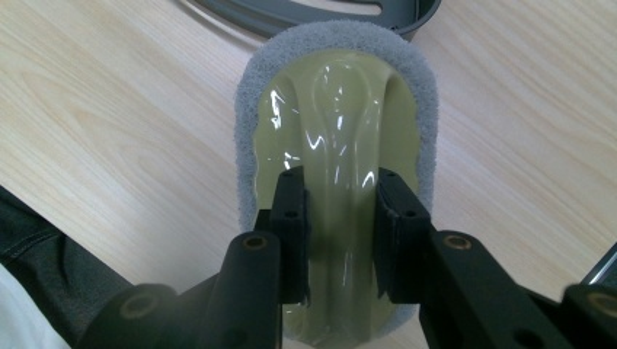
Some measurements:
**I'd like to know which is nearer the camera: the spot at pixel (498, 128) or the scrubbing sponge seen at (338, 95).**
Looks like the scrubbing sponge seen at (338, 95).

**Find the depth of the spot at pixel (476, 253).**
Close to 0.067 meters.

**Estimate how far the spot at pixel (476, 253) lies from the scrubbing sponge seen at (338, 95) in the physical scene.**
0.055 meters

